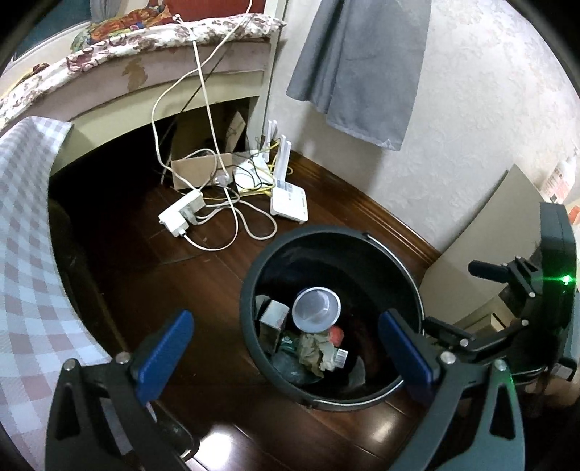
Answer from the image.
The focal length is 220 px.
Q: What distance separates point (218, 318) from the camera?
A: Its depth is about 44.4 cm.
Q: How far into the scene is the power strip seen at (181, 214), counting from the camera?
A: Approximately 54.0 cm.
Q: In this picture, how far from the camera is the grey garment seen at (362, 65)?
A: Roughly 28.8 cm.
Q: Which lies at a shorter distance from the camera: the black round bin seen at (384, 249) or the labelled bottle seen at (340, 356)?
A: Pretty sure it's the black round bin.
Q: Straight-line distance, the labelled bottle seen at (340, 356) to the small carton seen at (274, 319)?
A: That's roughly 15.9 cm.
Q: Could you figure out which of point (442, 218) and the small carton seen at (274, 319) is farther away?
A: Point (442, 218) lies farther out.
